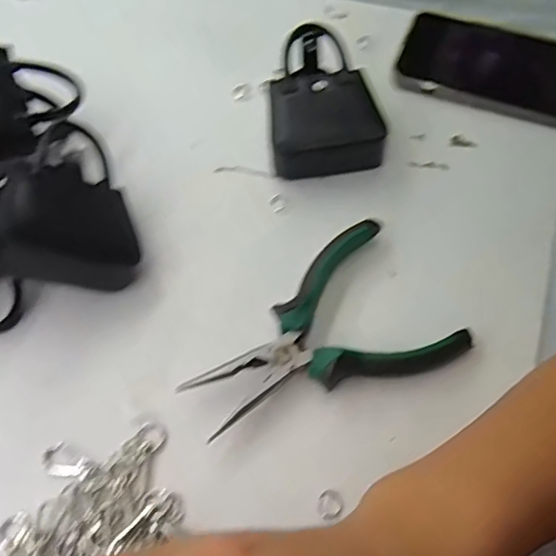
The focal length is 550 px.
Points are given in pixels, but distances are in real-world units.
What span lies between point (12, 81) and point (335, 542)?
340 millimetres

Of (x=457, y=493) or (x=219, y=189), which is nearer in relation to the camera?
(x=457, y=493)

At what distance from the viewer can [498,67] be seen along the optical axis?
16.10 inches

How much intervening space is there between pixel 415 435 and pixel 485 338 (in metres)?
0.069

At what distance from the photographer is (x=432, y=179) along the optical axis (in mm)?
369

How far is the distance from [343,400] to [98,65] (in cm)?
32.6

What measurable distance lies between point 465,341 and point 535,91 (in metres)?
0.214

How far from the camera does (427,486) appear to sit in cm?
19.8

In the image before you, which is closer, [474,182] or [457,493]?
[457,493]

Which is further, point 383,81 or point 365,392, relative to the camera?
point 383,81

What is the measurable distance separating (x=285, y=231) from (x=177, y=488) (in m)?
0.164

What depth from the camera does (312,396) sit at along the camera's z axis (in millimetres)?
296

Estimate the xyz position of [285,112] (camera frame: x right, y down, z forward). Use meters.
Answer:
(0.005, -0.110, 0.364)

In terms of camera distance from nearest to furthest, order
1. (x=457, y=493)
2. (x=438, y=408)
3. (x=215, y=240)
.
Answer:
1. (x=457, y=493)
2. (x=438, y=408)
3. (x=215, y=240)

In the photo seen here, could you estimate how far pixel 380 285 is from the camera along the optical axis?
1.087 ft

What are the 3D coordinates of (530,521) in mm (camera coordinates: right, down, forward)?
(88, 85, 187)

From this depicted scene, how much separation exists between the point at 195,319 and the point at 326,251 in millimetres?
89

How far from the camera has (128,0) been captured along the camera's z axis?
47.3cm

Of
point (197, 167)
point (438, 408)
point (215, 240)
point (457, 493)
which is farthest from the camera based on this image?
point (197, 167)

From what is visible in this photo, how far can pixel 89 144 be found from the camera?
350 mm

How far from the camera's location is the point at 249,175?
377 mm

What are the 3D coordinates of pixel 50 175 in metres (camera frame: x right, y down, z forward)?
(-0.132, -0.059, 0.322)

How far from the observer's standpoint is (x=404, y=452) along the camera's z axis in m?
0.286
